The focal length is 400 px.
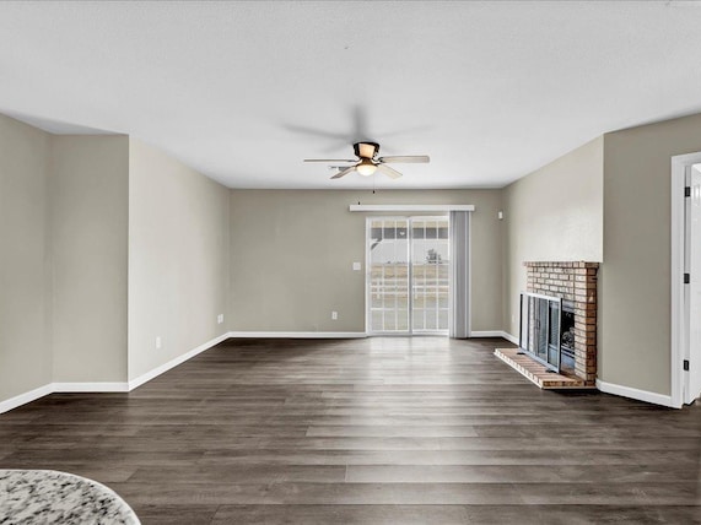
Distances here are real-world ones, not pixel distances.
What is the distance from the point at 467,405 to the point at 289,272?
3.97 meters

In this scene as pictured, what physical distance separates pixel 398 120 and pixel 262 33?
62.2 inches

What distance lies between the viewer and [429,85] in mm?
2805

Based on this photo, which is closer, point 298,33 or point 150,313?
point 298,33

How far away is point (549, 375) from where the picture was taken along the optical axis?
405 centimetres

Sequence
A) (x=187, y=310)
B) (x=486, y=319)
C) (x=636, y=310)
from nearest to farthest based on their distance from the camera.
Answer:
(x=636, y=310)
(x=187, y=310)
(x=486, y=319)

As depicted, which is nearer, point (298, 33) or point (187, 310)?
point (298, 33)

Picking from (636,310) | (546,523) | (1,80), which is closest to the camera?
(546,523)

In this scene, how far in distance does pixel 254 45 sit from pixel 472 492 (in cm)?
282

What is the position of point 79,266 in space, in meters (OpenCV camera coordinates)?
(-2.63, 0.04, 3.98)

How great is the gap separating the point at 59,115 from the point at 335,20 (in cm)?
278

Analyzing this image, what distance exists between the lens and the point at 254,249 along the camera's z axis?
673 cm

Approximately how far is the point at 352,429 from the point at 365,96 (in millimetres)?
2521

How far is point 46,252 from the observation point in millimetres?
3924

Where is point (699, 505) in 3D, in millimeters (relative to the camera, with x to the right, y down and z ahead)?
(1824, 1274, 2037)

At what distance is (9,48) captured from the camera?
2.41 meters

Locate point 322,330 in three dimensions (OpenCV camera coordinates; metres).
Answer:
(-0.47, 1.14, 6.71)

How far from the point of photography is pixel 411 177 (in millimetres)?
5677

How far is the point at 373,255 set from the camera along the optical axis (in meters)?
6.79

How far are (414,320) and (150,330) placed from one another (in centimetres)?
406

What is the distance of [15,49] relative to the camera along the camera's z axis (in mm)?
2421

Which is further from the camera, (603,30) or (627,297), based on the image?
(627,297)

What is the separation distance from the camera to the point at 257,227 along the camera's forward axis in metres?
6.73
